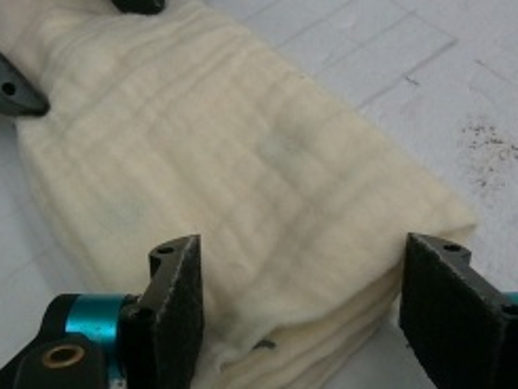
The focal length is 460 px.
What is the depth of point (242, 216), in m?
0.109
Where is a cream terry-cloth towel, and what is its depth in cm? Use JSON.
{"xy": [191, 140], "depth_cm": 12.5}
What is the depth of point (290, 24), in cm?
16.3
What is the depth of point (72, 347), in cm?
6.5
